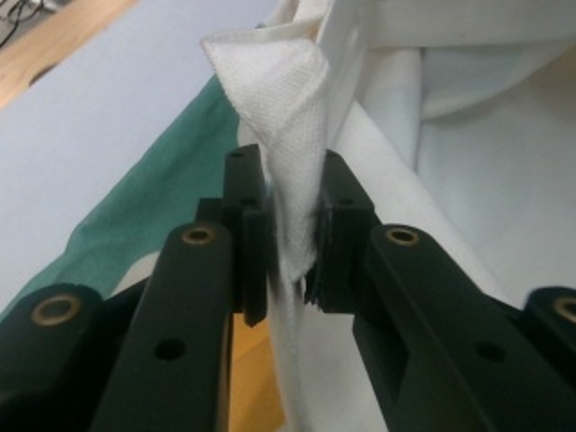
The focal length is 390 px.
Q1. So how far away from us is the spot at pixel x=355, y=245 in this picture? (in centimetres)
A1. 8.9 cm from the camera.

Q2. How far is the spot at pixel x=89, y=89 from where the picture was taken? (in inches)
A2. Around 10.6 in.

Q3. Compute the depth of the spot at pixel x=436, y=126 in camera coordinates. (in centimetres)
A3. Close to 21.6 cm.

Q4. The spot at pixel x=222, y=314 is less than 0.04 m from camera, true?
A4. No.

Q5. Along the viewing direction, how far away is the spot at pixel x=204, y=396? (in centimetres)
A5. It's 4.6 cm away.

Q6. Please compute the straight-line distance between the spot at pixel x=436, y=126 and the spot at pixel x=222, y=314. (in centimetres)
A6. ~19.0 cm

